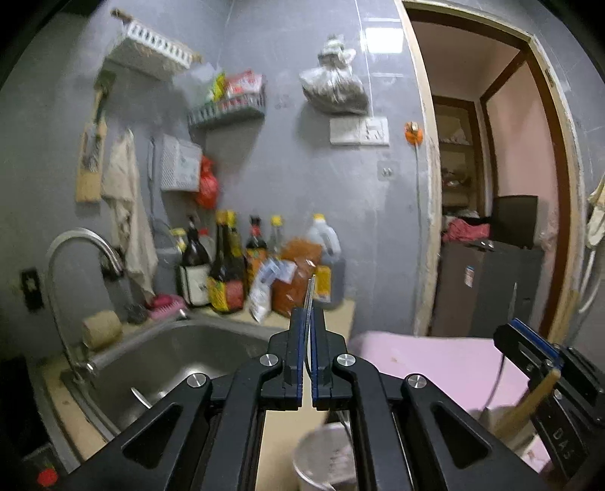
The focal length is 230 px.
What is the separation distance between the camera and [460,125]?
58.06 inches

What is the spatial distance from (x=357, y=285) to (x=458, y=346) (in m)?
0.35

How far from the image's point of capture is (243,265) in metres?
0.62

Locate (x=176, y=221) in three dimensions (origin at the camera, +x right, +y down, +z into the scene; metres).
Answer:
(-0.398, -0.104, 0.646)

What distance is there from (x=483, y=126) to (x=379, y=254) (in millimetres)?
1809

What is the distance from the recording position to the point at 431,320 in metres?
1.44

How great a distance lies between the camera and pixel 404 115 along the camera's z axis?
0.55m

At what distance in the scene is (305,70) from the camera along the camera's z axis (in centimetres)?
59.2

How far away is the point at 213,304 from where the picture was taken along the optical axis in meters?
0.57

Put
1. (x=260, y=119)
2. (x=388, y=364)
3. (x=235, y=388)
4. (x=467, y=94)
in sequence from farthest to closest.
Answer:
(x=467, y=94), (x=260, y=119), (x=388, y=364), (x=235, y=388)

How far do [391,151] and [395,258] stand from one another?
1.020 ft

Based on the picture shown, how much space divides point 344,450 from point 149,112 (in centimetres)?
80.3

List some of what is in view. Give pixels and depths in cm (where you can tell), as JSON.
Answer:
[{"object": "thin metal utensil", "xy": [309, 297]}, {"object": "pink mat", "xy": [435, 363], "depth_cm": 33.8}]

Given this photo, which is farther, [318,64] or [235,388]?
[318,64]

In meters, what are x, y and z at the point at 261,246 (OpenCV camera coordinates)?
(-0.125, -0.024, 0.685)

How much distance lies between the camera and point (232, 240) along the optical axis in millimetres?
630

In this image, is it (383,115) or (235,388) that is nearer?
(235,388)

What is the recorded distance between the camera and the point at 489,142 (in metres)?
1.27
